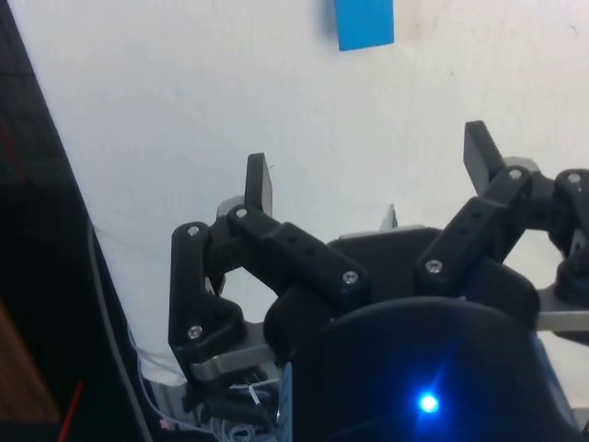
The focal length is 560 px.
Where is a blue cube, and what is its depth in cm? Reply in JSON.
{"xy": [364, 22], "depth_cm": 48.4}
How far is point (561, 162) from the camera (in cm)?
62.9
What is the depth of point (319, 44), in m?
0.55
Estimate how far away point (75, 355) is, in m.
1.18
